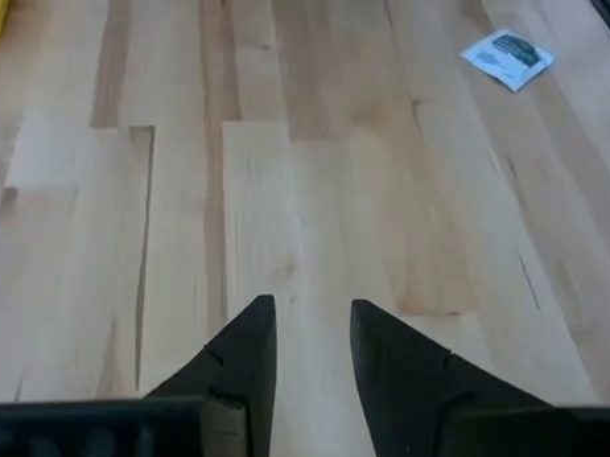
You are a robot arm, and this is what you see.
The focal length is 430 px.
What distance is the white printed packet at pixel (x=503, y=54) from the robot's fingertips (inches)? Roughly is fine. 12
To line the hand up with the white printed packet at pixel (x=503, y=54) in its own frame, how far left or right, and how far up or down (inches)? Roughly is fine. right: 6; up: 3
